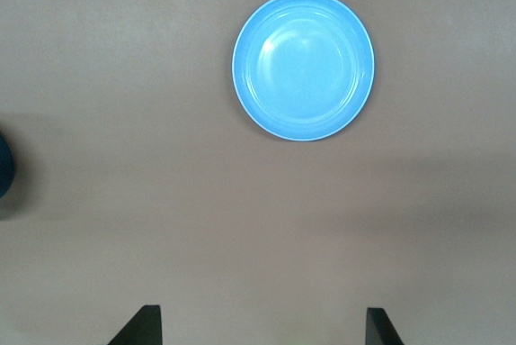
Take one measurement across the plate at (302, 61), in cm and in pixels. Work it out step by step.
Actual span ~ 19.9 cm
Edge pixels: (232, 66), (374, 66)
Span in pixels = 374 - 232 = 142 px
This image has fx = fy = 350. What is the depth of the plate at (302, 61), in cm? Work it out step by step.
Distance from the camera = focal length * actual span / span in pixels = 350 * 19.9 / 142 = 49.0 cm
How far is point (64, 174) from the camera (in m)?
0.563
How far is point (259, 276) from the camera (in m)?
0.616
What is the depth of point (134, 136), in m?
0.543
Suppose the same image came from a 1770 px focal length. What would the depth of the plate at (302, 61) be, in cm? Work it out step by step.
Distance from the camera = focal length * actual span / span in pixels = 1770 * 19.9 / 142 = 248.0 cm
